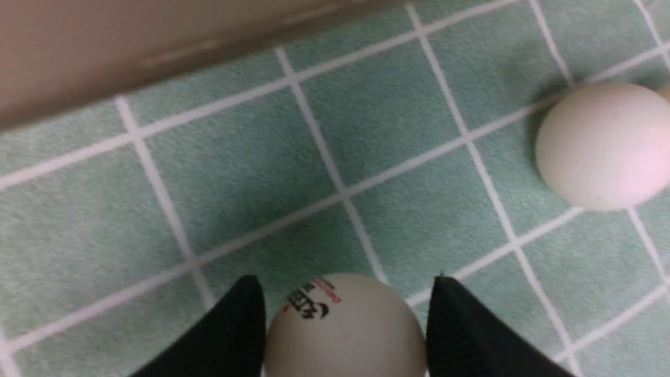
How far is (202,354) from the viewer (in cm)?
8.1

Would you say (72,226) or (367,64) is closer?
(72,226)

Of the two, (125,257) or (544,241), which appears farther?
(544,241)

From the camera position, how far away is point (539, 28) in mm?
171

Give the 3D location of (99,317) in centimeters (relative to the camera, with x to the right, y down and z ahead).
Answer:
(-6.1, 3.2, 12.2)

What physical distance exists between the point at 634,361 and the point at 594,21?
124 millimetres

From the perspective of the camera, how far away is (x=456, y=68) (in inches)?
6.29

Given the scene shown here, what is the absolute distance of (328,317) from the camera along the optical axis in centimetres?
10.1

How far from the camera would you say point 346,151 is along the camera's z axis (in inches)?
5.73

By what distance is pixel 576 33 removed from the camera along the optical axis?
175 mm

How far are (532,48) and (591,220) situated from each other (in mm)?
64

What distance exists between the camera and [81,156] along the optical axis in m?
0.126

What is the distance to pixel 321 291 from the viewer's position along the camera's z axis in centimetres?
10.7

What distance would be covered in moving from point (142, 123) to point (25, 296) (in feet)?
0.172

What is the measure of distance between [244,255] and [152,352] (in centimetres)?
3.4

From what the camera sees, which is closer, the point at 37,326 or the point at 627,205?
the point at 37,326

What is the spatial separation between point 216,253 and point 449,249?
0.235 feet

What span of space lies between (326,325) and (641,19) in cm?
17.7

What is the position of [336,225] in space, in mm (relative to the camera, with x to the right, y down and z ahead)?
(0, 9, 142)

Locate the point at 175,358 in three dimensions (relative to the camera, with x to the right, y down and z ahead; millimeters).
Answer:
(-27, 28, 80)

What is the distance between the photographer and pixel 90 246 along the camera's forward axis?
0.124m
